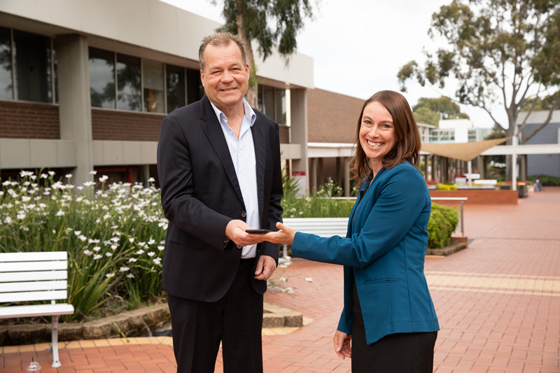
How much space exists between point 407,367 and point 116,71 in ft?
50.5

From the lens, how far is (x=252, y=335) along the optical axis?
267 cm

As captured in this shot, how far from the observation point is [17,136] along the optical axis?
13219mm

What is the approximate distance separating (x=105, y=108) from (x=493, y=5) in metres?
28.5

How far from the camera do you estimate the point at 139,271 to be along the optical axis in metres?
6.21

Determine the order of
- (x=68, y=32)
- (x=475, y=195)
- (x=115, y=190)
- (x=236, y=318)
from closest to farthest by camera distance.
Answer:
(x=236, y=318), (x=115, y=190), (x=68, y=32), (x=475, y=195)

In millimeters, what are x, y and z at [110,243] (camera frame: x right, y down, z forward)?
(-1740, 591, 6008)

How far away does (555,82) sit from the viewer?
115 feet

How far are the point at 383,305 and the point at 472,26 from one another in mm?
37815

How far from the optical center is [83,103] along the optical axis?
13.9 m

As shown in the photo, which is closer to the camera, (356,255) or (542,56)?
(356,255)

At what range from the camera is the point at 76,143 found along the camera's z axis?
1405 centimetres

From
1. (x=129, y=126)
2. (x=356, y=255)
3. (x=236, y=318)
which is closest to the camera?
(x=356, y=255)

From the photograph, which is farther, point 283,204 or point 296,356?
point 283,204

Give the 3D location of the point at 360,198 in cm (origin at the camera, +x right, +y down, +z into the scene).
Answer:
(34, 5, 244)

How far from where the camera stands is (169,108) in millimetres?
18688

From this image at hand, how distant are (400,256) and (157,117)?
1647cm

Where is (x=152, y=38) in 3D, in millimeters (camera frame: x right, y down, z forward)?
(-3506, -4076, 16109)

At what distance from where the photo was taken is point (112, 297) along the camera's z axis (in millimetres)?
5727

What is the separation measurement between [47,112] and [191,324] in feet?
42.2

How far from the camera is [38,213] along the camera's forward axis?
6.05 metres

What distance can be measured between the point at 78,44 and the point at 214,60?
12448mm

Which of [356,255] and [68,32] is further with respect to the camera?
[68,32]
